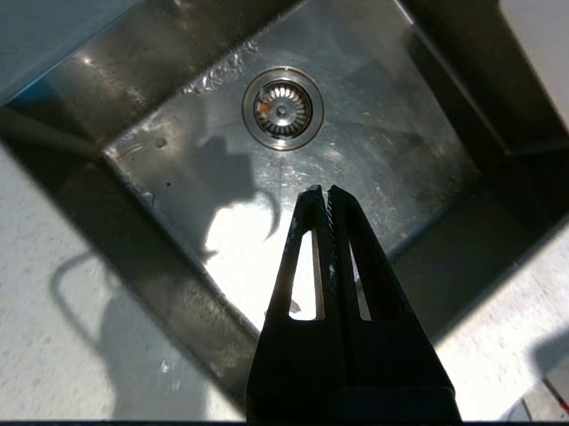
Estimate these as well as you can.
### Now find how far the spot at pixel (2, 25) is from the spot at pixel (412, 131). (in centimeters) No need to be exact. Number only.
48

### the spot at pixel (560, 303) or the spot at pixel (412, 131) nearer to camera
spot at pixel (560, 303)

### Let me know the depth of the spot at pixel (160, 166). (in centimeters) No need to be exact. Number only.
53

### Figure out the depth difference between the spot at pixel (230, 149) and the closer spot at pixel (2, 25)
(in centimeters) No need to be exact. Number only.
25

